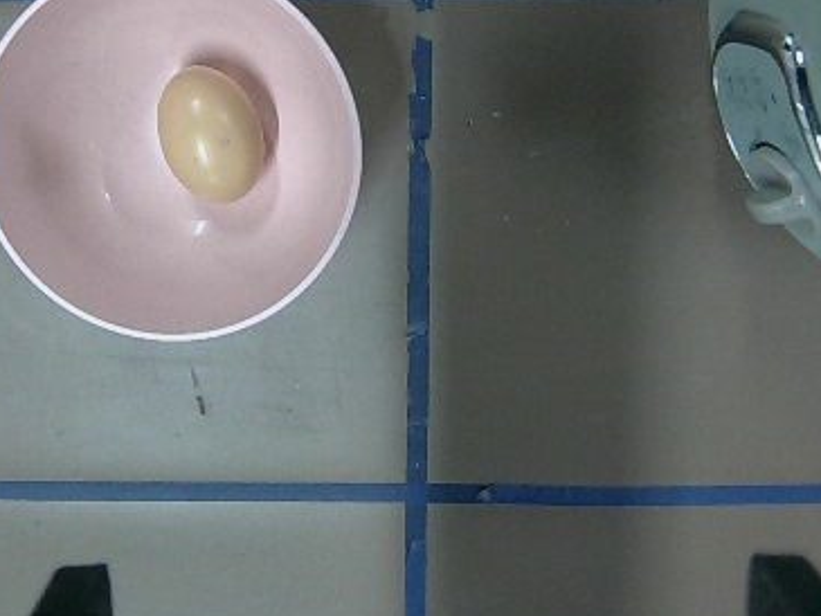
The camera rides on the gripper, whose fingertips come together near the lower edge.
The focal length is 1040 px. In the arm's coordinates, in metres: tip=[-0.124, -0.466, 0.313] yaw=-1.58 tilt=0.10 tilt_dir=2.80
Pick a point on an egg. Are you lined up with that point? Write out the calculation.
Egg: pixel (212, 138)
Spot straight below the gripper: (391, 203)
Error right in the picture ≈ -0.074 m
Error up in the picture ≈ 0.035 m
Picture right, in the arm's axes = (cos(yaw), sin(yaw)) = (cos(-1.58), sin(-1.58)) = (-0.009, -1.000)
Picture up, in the arm's axes = (-sin(yaw), cos(yaw)) = (1.000, -0.009)
Move = error right × picture right + error up × picture up = -0.074 × (-0.009, -1.000) + 0.035 × (1.000, -0.009) = (0.036, 0.074) m
Goal = tip + move = (-0.124, -0.466) + (0.036, 0.074) = (-0.088, -0.392) m
Distance to move = √(0.036² + 0.074²) = 0.082 m
Lined up (within 0.02 m)? 0.082 ≥ 0.02, so no
